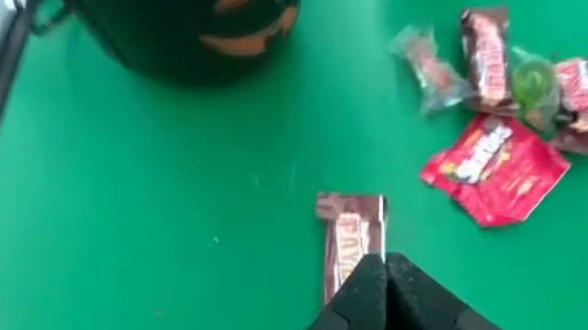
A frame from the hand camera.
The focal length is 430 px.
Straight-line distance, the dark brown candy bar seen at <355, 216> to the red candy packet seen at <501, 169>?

101mm

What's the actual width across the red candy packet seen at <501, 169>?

65mm

